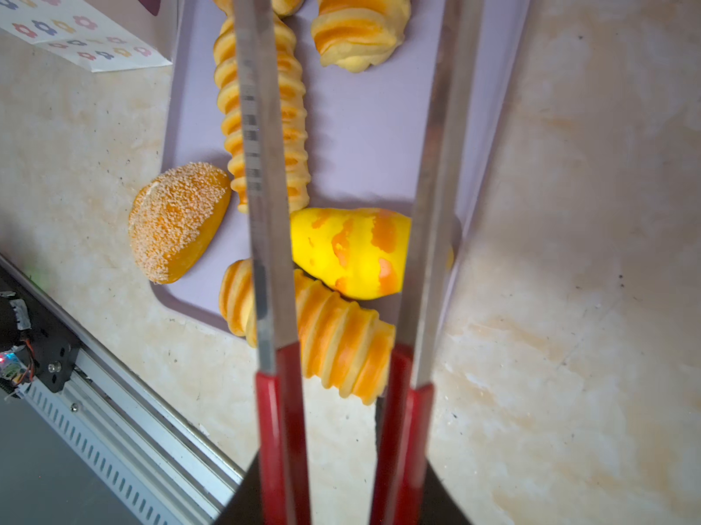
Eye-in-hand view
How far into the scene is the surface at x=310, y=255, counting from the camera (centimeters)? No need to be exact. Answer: About 20 centimeters
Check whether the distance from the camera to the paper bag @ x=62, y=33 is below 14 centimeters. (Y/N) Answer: N
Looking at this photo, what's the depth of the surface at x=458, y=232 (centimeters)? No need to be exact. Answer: About 21 centimeters
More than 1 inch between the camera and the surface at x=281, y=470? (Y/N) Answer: Y
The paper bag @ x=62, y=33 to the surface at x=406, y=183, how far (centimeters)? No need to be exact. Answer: About 30 centimeters
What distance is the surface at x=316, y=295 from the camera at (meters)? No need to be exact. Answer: About 0.20 meters
